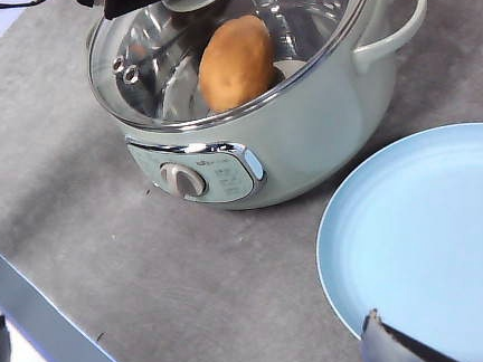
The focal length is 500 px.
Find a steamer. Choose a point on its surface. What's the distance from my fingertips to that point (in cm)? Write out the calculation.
Where the fingertips would meet: at (187, 329), depth ~ 13.4 cm
Steamer: at (268, 133), depth ~ 36.1 cm
Forward = object depth - fingertip depth = 36.1 - 13.4 = 22.7 cm
Right of the fingertips ~ 5.8 cm
Down from the fingertips ~ -9.6 cm
Straight-line distance = sqrt(forward**2 + right**2 + down**2) = sqrt(22.7**2 + 5.8**2 + (-9.6)**2) = 25.3 cm
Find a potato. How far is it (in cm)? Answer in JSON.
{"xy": [237, 59], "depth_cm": 41.7}
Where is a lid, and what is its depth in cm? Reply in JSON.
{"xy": [158, 66], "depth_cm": 49.2}
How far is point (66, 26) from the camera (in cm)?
76.7
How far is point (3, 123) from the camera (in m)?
0.714
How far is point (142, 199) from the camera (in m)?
0.533
